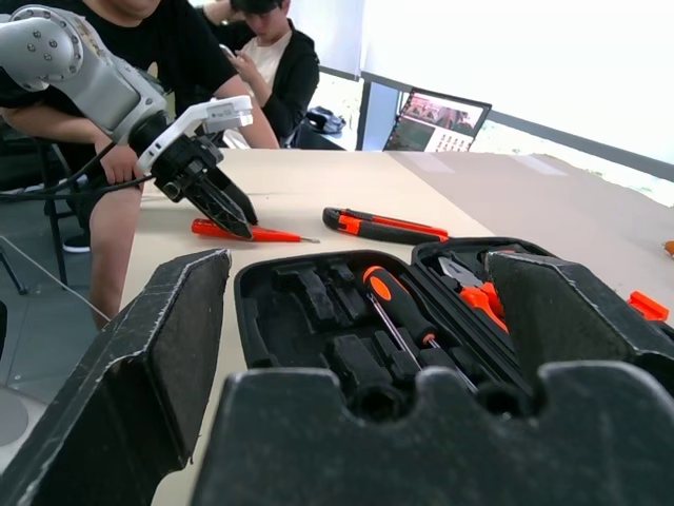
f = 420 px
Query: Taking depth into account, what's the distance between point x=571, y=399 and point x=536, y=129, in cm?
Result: About 100.6 cm.
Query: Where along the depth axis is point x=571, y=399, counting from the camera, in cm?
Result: About 4.8 cm.
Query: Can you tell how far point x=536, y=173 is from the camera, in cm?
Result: About 79.0 cm.
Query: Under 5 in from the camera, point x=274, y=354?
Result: No.
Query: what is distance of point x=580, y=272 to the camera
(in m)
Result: About 0.073 m.
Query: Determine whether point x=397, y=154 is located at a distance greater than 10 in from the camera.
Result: Yes.
